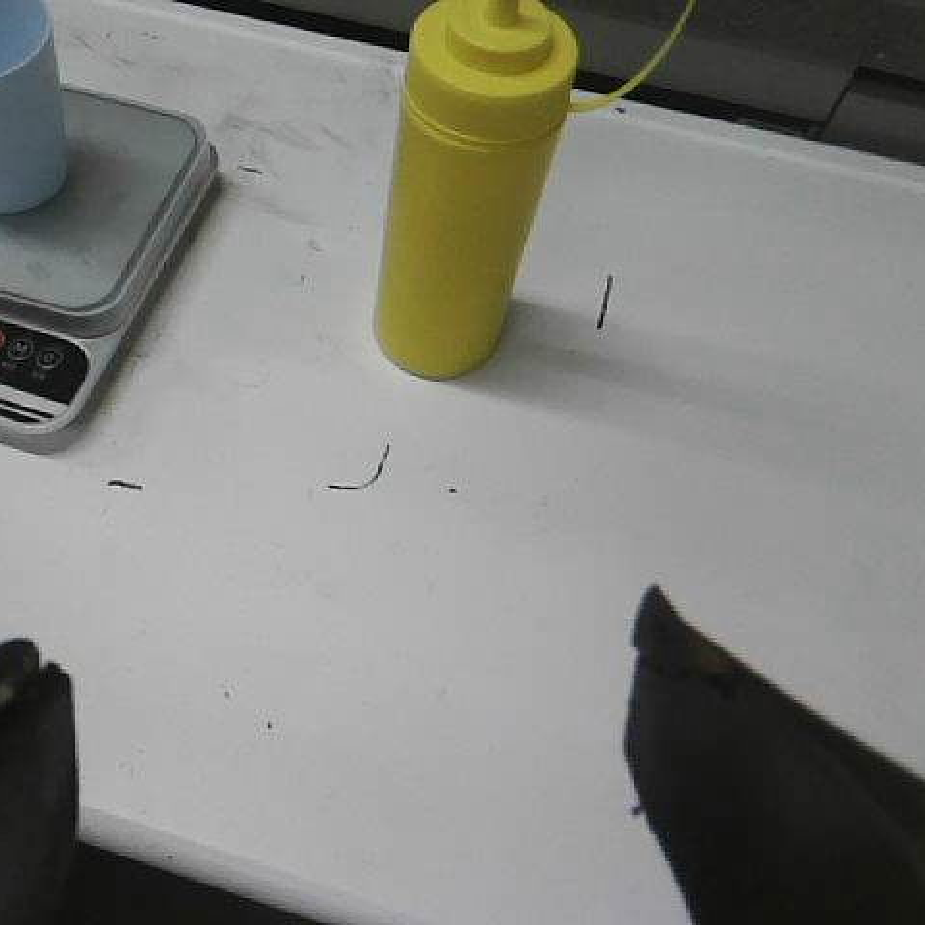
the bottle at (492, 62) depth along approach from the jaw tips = 10 inches
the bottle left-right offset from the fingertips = right by 2 inches
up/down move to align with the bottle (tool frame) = up by 3 inches
